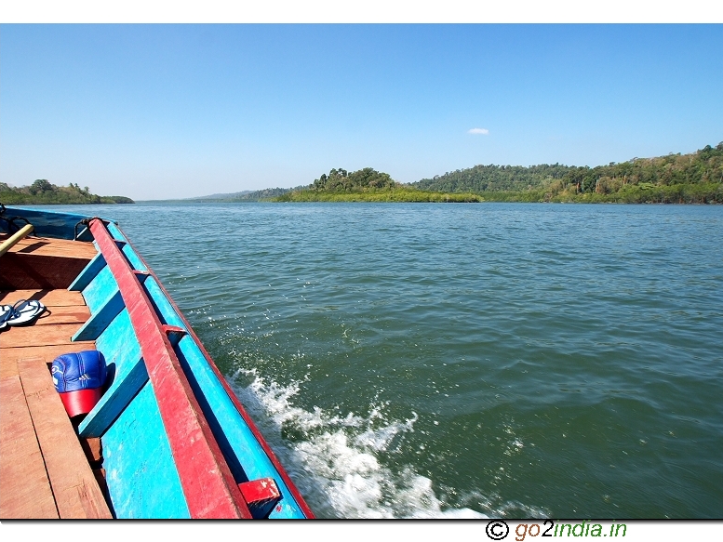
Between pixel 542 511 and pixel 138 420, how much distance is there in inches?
108

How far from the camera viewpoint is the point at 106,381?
2811 mm

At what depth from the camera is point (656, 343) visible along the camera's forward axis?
4.96 metres

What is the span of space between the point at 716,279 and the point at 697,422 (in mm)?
7354

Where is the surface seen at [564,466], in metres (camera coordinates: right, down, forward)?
(1.65, 1.58, 2.93)

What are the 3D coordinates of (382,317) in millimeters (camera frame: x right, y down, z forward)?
(355, 762, 6000)

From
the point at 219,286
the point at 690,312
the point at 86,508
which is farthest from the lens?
the point at 219,286

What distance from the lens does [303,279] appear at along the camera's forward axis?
341 inches

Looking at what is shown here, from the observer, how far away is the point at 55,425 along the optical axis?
6.98 feet

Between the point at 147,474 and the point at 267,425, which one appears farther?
the point at 267,425

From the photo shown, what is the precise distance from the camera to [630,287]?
304 inches

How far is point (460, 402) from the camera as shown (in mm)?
3724

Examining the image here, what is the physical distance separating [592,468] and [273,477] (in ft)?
9.00

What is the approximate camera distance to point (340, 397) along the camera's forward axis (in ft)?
12.7

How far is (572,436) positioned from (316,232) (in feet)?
55.0

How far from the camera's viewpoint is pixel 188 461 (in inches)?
52.2

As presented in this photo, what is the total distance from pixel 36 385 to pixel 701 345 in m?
7.21

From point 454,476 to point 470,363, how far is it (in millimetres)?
1798

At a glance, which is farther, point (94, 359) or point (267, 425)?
point (267, 425)

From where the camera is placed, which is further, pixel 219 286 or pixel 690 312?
pixel 219 286

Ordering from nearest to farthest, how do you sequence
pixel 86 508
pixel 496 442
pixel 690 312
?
pixel 86 508 < pixel 496 442 < pixel 690 312

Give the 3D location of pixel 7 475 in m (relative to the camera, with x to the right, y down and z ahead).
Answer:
(-1.68, 0.98, 1.80)

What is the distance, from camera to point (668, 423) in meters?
3.36
